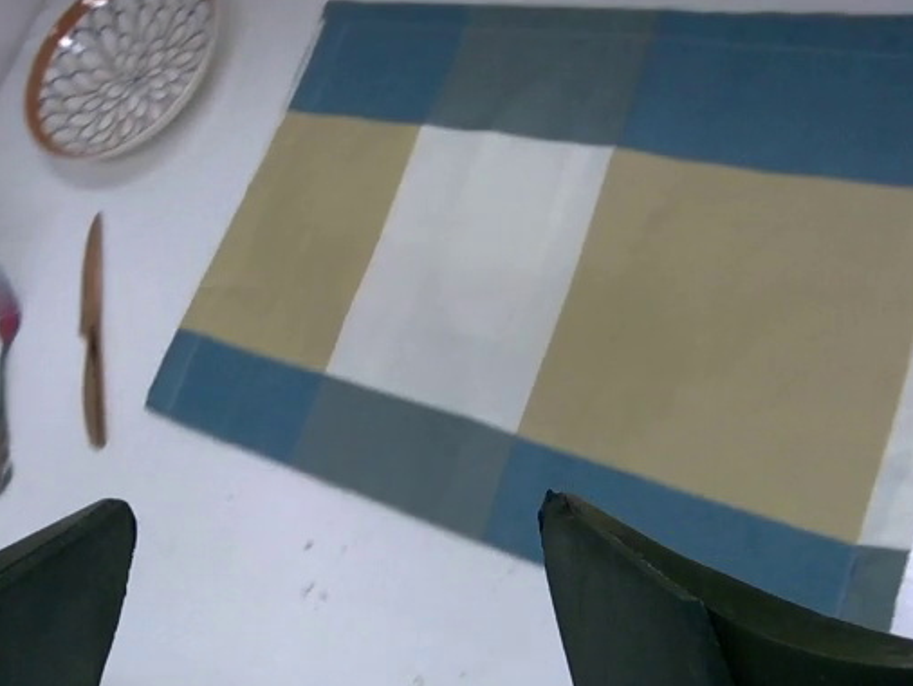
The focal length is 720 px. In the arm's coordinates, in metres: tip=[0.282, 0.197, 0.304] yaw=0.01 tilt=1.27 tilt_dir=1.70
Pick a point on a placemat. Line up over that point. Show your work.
Placemat: at (599, 253)
Where the gripper would land: (535, 625)
Error right in the image ≈ 0.062 m
Error up in the image ≈ 0.214 m
Image right, in the arm's axes = (cos(yaw), sin(yaw)) = (cos(0.01), sin(0.01)) = (1.000, 0.010)
Image up, in the arm's axes = (-sin(yaw), cos(yaw)) = (-0.010, 1.000)
Move = error right × image right + error up × image up = 0.062 × (1.000, 0.010) + 0.214 × (-0.010, 1.000) = (0.060, 0.215) m
Target = tip + move = (0.282, 0.197) + (0.060, 0.215) = (0.342, 0.412) m
Length of the move = √(0.060² + 0.215²) = 0.223 m
Lined up before moving (within 0.02 m)? 0.223 ≥ 0.02, so no
